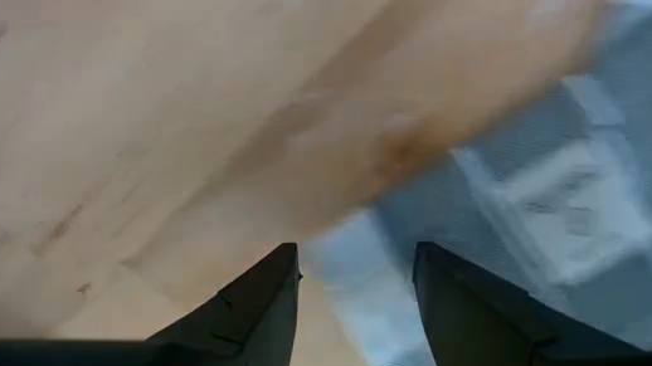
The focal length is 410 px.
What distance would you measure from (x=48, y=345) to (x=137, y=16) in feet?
0.293

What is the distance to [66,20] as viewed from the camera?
10.0 centimetres

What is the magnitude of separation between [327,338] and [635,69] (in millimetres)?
115

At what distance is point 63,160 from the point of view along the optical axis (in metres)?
0.114

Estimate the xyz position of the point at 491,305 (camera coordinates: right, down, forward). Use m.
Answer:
(0.028, 0.020, 0.069)

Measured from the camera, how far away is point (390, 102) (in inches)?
4.26

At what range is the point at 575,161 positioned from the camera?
109 millimetres

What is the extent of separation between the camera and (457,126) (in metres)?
0.111

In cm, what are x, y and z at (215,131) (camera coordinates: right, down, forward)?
(-3.0, -1.4, 11.1)

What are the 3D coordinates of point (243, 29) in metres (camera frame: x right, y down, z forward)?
(-0.021, -0.038, 0.102)

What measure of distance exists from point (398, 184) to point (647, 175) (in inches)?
2.51

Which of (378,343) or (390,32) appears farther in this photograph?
(378,343)

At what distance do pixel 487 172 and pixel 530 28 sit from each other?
37 millimetres

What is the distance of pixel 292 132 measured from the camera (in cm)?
11.1

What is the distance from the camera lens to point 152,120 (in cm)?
11.0

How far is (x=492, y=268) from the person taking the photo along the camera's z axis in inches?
4.68

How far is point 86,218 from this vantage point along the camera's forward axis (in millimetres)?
121

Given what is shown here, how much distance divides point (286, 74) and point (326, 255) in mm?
54

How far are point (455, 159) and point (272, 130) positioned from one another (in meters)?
0.050
